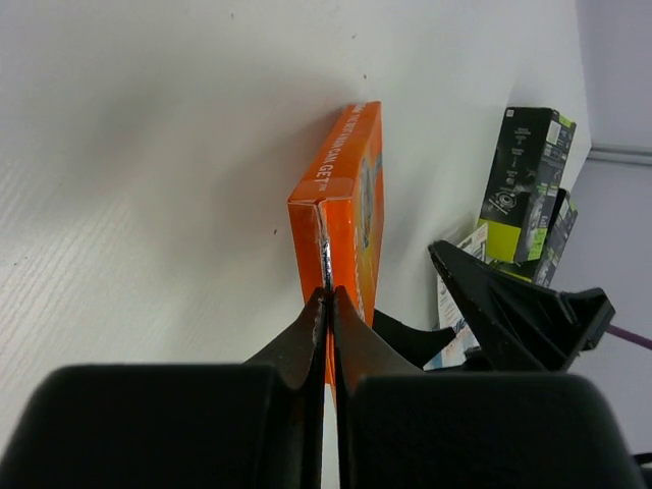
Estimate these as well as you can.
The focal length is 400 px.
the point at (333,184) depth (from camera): 16 cm
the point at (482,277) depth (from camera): 20 cm
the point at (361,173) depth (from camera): 18 cm
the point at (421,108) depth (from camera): 36 cm
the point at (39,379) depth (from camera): 20 cm
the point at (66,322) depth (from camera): 20 cm
